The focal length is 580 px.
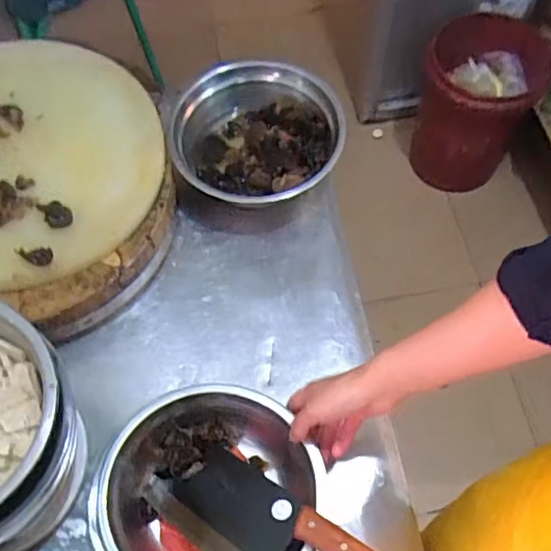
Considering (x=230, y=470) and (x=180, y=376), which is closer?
(x=230, y=470)

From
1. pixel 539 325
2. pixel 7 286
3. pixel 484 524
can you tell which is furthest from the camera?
pixel 7 286

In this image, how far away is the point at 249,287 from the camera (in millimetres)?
782

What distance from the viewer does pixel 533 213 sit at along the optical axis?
1.97m

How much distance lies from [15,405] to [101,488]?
122 millimetres

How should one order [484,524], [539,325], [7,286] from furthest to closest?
[7,286] > [484,524] > [539,325]

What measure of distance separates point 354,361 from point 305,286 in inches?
4.80

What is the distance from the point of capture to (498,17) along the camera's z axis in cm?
189.7

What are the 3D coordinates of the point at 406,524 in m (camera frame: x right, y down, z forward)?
(0.152, 0.289, 0.635)

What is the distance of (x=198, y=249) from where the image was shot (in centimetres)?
80.9

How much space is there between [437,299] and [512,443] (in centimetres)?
53.9

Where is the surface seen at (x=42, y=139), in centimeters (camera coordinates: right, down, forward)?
(-29.0, -16.2, 75.9)

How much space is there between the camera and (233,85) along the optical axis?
2.879 ft

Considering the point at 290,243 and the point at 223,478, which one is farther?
the point at 290,243

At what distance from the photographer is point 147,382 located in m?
0.70

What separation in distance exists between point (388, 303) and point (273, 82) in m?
0.98

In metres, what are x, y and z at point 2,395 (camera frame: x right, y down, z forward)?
(-0.281, 0.125, 0.579)

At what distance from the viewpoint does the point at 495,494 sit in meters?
0.55

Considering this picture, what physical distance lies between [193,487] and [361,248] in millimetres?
1444

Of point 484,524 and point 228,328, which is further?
point 228,328

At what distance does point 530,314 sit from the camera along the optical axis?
458 millimetres

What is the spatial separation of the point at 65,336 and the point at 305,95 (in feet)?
1.55

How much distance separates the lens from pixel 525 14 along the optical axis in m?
1.97
